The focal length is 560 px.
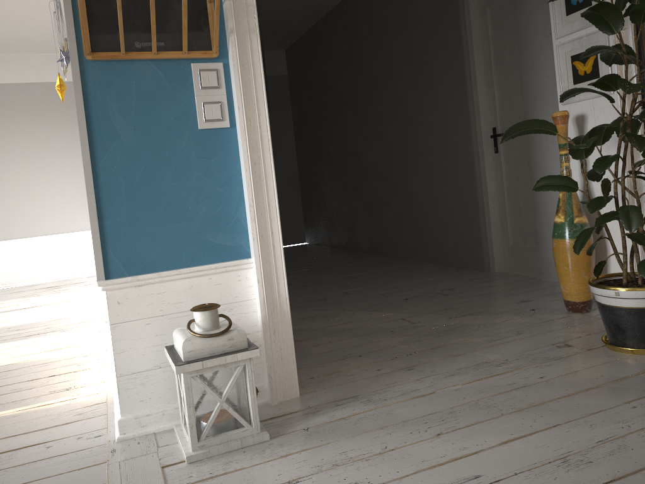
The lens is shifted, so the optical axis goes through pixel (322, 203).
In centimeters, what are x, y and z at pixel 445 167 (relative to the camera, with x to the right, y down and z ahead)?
(109, -32, 497)

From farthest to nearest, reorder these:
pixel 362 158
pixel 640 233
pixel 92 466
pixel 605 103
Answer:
pixel 362 158, pixel 605 103, pixel 640 233, pixel 92 466

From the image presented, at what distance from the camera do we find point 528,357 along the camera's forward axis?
2474 millimetres

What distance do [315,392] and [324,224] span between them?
220 inches

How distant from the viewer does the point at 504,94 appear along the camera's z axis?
4.33 meters

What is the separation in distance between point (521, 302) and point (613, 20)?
175cm

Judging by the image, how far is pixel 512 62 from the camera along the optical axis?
4.22 metres

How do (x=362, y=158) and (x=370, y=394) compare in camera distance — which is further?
(x=362, y=158)

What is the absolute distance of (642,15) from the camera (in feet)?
7.62

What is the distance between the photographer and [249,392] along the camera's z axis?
1.92m

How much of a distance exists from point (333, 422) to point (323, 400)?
0.71 ft

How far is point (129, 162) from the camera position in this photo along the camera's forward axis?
2.10 metres

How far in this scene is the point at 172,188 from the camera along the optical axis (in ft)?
7.06

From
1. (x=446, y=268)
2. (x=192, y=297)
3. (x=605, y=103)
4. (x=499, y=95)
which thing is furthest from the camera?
(x=446, y=268)

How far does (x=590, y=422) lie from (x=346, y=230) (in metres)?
5.40

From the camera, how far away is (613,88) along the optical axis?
2425 millimetres

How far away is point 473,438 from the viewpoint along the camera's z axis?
1.78 metres

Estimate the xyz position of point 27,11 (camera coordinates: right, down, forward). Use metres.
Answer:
(-3.09, -2.01, 5.83)

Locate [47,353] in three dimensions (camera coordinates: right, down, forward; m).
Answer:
(-1.72, 0.94, 3.49)

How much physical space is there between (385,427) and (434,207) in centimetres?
346

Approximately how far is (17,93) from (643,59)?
717cm

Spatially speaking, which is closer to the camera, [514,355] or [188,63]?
[188,63]

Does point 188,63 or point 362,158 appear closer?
point 188,63
